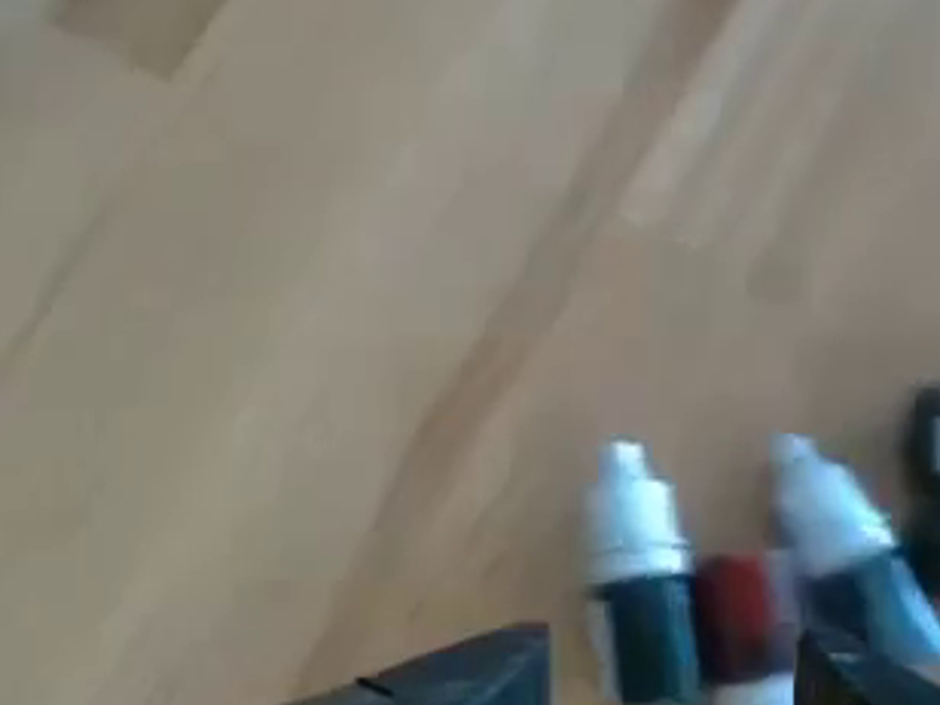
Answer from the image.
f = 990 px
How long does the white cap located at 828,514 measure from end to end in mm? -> 25mm.
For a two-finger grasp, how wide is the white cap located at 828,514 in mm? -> 14mm.
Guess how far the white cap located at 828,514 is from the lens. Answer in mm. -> 170mm.
